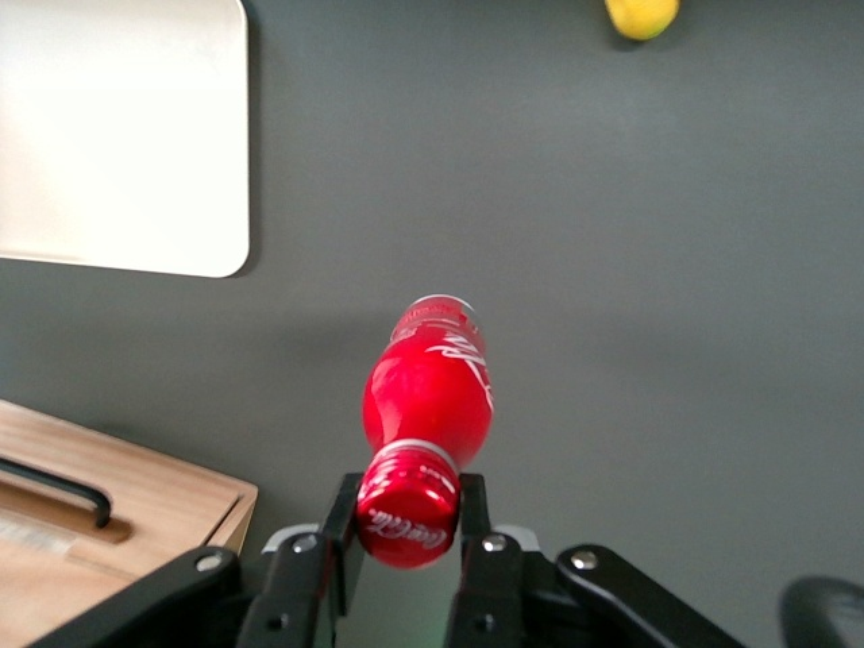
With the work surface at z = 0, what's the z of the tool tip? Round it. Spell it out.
Thirty-seven centimetres

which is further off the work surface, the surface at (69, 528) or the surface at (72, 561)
The surface at (72, 561)

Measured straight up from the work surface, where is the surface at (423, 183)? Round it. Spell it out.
Zero centimetres

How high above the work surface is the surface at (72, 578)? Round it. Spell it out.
Fifteen centimetres

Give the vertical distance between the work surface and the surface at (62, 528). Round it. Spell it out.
Eleven centimetres

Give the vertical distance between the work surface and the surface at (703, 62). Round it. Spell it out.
Zero centimetres

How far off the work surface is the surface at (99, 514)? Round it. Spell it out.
Ten centimetres

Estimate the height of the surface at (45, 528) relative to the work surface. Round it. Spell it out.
Eleven centimetres

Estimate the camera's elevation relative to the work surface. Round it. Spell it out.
Fifty-one centimetres

